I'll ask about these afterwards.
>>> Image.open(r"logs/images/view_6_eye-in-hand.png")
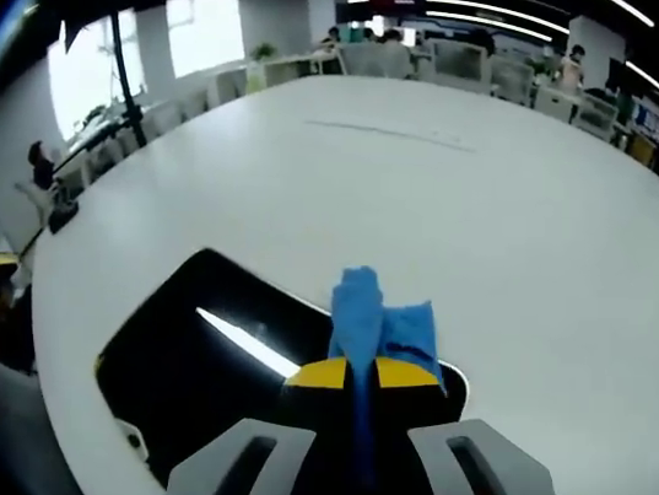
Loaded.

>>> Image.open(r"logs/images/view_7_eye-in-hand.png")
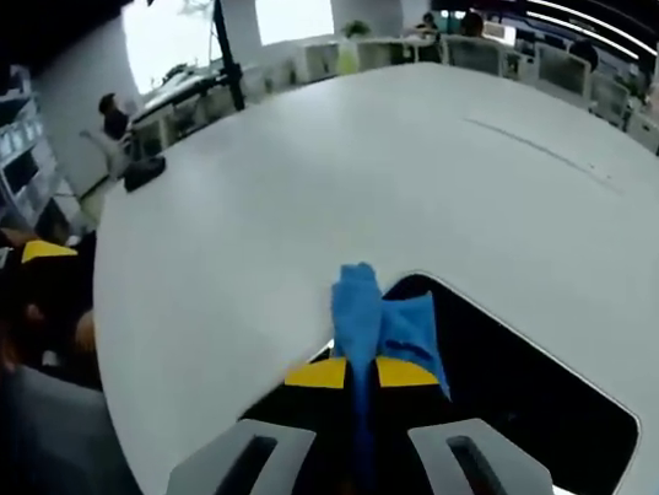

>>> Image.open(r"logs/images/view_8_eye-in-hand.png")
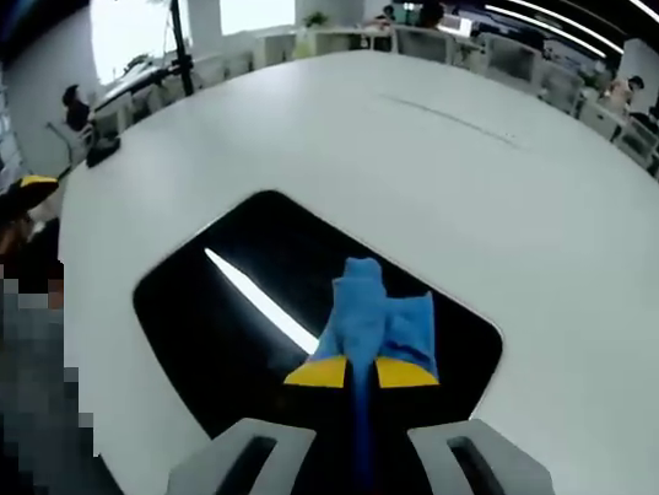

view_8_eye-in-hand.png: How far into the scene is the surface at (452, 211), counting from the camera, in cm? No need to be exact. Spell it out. twenty-one centimetres
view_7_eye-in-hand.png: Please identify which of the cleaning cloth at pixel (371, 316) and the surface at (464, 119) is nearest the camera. the cleaning cloth at pixel (371, 316)
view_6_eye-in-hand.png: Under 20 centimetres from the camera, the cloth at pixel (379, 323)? yes
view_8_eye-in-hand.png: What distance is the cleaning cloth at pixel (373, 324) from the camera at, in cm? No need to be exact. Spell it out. twelve centimetres
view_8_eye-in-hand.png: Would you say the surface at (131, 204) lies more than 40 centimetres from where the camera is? no
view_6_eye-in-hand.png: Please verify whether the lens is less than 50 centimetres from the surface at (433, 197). yes
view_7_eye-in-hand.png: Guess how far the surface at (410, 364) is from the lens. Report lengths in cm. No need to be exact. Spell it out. nine centimetres
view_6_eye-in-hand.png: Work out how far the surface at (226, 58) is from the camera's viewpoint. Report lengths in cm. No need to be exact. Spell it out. three hundred ninety-six centimetres
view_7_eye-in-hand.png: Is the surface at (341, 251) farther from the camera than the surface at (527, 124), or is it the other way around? the surface at (527, 124)
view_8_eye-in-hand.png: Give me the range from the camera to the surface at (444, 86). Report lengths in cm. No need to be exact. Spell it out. fifty centimetres
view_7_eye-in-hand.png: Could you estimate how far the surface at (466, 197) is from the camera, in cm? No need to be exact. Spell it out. twenty-two centimetres
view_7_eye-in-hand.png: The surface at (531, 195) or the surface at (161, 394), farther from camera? the surface at (531, 195)
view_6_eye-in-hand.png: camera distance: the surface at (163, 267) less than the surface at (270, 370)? no
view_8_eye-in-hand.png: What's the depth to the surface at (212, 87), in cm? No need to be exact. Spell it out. fifty-eight centimetres
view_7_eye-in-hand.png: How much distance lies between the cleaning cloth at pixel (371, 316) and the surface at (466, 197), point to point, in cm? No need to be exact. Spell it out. seventeen centimetres
